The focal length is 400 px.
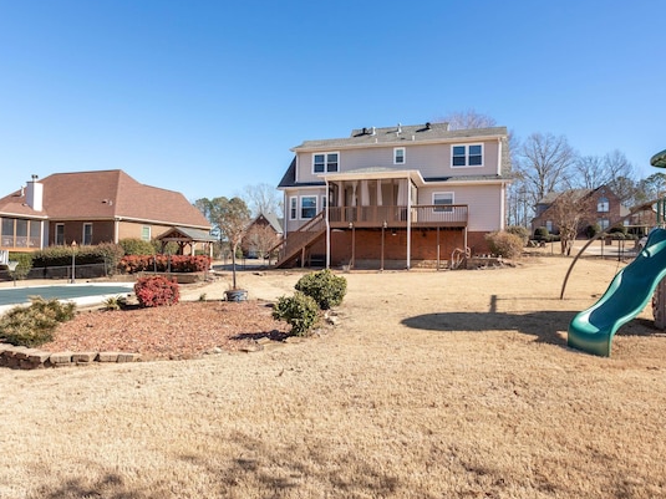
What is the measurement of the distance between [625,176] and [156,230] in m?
60.8

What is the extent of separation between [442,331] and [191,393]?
175 inches

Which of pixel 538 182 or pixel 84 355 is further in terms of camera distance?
pixel 538 182

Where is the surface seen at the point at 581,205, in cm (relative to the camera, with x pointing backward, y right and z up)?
(-3235, 2059, 360)

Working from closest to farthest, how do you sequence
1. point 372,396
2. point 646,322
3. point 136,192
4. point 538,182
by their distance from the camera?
1. point 372,396
2. point 646,322
3. point 136,192
4. point 538,182

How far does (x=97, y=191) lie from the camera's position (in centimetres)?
3000

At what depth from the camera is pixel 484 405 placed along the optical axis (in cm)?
397

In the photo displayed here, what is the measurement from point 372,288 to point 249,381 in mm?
9383

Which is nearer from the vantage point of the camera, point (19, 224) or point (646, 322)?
point (646, 322)

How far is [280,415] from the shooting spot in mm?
3892

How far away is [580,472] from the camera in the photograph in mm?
2730

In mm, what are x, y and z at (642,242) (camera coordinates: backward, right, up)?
(-9349, 7454, 179)

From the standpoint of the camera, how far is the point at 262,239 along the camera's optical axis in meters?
41.8

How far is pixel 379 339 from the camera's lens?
6.85 m

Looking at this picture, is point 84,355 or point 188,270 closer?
point 84,355

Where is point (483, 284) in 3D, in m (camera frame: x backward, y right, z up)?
(-13.72, 5.25, -1.21)

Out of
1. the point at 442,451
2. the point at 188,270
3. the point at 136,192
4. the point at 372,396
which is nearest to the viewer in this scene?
the point at 442,451

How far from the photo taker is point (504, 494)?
8.32 feet

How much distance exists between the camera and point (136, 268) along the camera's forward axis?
2141cm

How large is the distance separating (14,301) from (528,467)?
14671mm

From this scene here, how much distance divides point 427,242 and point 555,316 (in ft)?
52.3

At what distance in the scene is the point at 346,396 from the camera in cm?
433

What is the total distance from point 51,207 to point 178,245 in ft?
31.2
